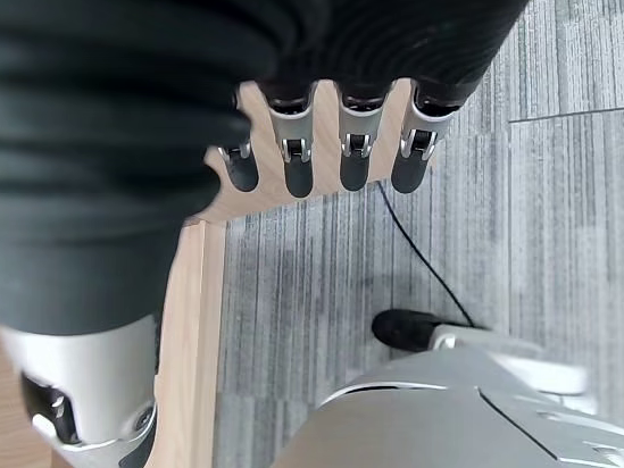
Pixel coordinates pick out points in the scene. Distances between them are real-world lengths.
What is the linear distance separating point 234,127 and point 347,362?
613mm

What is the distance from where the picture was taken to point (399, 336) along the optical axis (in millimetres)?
580

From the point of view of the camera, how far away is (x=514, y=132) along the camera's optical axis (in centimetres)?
62.9

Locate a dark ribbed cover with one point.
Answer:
[83,133]

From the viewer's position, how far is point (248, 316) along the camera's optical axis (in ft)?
2.273

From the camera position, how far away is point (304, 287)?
2.207ft

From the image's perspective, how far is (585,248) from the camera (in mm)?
567

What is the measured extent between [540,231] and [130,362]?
646 millimetres

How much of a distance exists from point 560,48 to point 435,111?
673mm

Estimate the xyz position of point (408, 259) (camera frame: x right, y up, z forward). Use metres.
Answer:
(0.164, -0.045, 0.630)

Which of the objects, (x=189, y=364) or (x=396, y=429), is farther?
(x=189, y=364)

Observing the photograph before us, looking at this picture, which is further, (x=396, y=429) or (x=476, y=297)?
(x=476, y=297)

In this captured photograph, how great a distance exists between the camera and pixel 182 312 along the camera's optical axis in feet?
2.167

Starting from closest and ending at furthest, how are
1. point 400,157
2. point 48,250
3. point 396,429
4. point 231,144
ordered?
point 48,250 → point 231,144 → point 396,429 → point 400,157

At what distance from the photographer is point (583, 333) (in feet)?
1.782

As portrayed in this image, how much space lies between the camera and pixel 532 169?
0.609 meters

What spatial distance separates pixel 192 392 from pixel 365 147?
24.25 inches

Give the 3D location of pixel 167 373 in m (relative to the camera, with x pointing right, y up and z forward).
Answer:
(-0.274, -0.264, 0.646)
